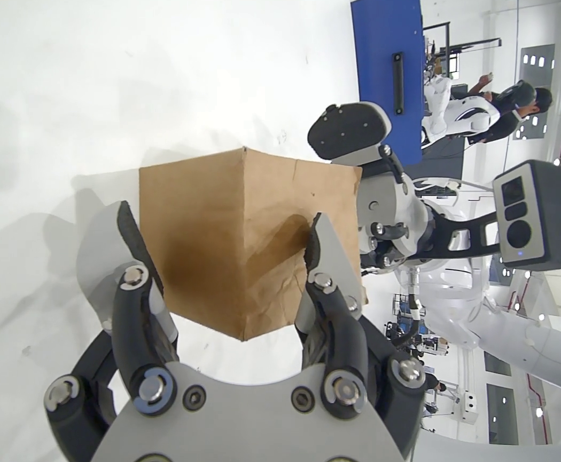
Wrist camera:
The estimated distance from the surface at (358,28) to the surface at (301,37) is 14.0 inches.
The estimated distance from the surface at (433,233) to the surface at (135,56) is 11.0 inches.
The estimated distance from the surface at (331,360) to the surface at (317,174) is 3.7 inches.
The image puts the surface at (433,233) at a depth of 10.2 inches.
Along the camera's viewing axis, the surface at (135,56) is 5.0 inches out.
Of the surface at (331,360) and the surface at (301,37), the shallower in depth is the surface at (331,360).
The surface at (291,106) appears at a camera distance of 12.0 inches.
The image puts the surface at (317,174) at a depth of 5.5 inches.
